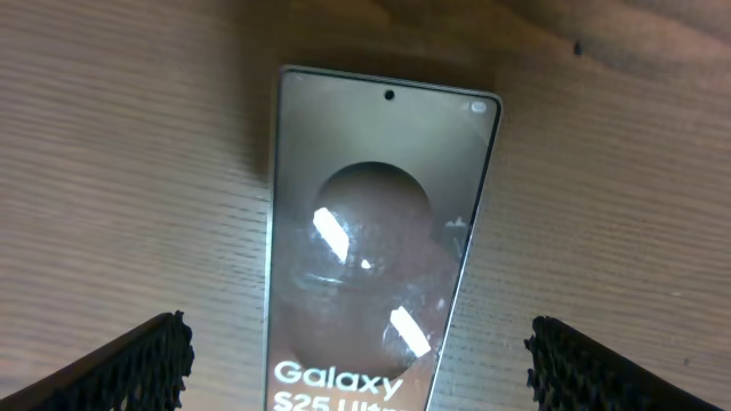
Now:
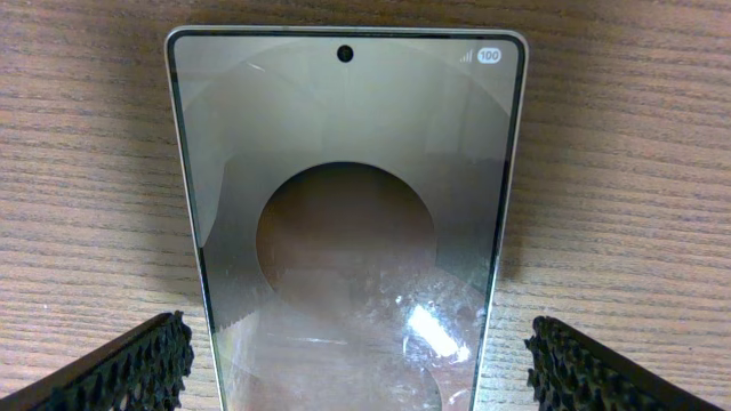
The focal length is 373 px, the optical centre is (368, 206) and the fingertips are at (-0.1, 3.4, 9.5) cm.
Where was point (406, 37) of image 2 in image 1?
[428, 89]
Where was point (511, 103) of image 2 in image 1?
[489, 138]
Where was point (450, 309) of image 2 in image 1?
[435, 271]
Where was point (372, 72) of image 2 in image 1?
[405, 108]
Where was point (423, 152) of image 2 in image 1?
[430, 163]
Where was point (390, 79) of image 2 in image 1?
[415, 115]
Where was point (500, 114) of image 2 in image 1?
[482, 144]
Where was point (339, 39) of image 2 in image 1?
[387, 85]
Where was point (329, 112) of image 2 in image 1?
[375, 130]
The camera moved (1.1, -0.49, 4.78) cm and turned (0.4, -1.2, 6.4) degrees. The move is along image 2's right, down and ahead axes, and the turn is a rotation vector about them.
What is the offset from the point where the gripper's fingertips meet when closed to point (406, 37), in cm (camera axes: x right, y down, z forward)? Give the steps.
Same point in image 1: (428, 89)
Lens distortion: small
Corrected for the turn = (428, 89) rotated by (-0.4, 1.2, -6.4) degrees = (423, 85)
Disparity in y = 85 - 37 = 48 px
Pixels from centre = 85 - 206 = -121 px
Depth = (focal length * move down - pixels from centre * move ahead) / disparity = (373 * (-0.49) - (-121) * 4.78) / 48 = (-182.77 - (-578.38)) / 48 = 395.61 / 48 = 8.2 cm
Right of the camera = (x - centre x) * depth / focal length = (406 - 368) * 8.2 / 373 = 0.8 cm
Down from the camera = (y - centre y) * depth / focal length = (37 - 206) * 8.2 / 373 = -3.7 cm
Offset = (right, down, depth) - fingertips = (0.8, -3.7, 8.2) - (-0.1, 3.4, 9.5) = (0.9, -7.1, -1.3) cm
Is that point where the fingertips would close? no
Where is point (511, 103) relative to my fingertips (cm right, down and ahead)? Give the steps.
Same point in image 1: (489, 138)
Lens distortion: small
Corrected for the turn = (489, 138) rotated by (-0.4, 1.2, -6.4) degrees = (489, 127)
Disparity in y = 127 - 103 = 24 px
Pixels from centre = 127 - 206 = -79 px
Depth = (focal length * move down - pixels from centre * move ahead) / disparity = (373 * (-0.49) - (-79) * 4.78) / 24 = (-182.77 - (-377.62)) / 24 = 194.85 / 24 = 8.1 cm
Right of the camera = (x - centre x) * depth / focal length = (511 - 368) * 8.1 / 373 = 3.1 cm
Down from the camera = (y - centre y) * depth / focal length = (103 - 206) * 8.1 / 373 = -2.2 cm
Offset = (right, down, depth) - fingertips = (3.1, -2.2, 8.1) - (-0.1, 3.4, 9.5) = (3.2, -5.6, -1.4) cm
Is that point where the fingertips would close? no
